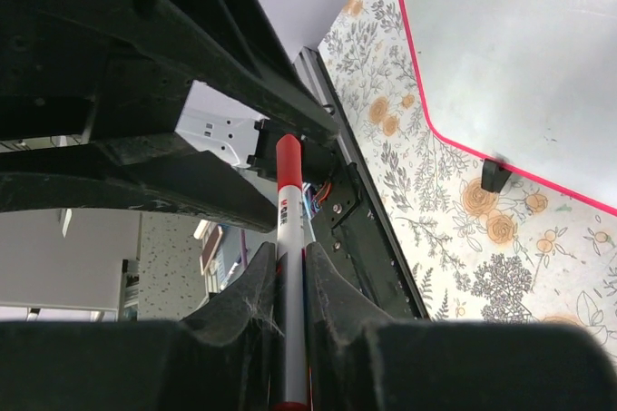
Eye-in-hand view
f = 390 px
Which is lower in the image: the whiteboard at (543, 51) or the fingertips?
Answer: the fingertips
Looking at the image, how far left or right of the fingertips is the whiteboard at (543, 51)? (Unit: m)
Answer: right 0.168m
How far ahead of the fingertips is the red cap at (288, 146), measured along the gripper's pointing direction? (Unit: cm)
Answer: 6.0cm
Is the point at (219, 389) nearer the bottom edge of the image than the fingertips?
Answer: yes
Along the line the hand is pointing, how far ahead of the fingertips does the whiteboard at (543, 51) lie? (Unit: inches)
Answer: 6.3in
